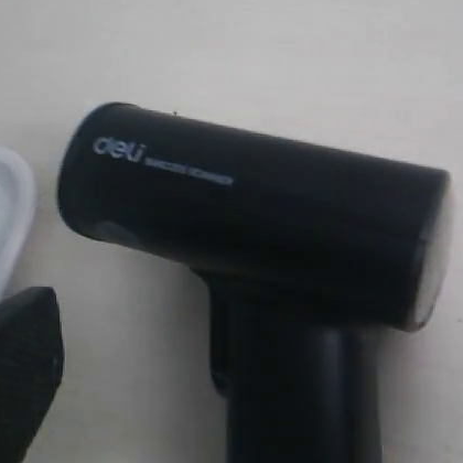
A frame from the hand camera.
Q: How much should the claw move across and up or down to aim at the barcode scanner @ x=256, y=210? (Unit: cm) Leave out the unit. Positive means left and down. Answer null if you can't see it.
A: 0.4, -1.7
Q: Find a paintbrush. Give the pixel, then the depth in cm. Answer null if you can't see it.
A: null
